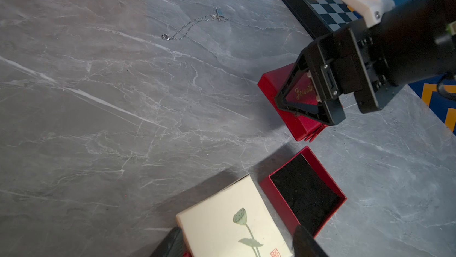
### relative position of the cream booklet at (238, 248) wrt fingertips in gripper coords
Give it in cm.
0.1 centimetres to the left; 8.6 centimetres down; 4.8 centimetres forward

### Sideways move to line up with the small red box at (286, 212), please. Give it in cm.
5.8 centimetres to the right

### Along the approach direction, how far must the gripper still advance to reach the small red box at (286, 212) (cm)?
Around 9.8 centimetres

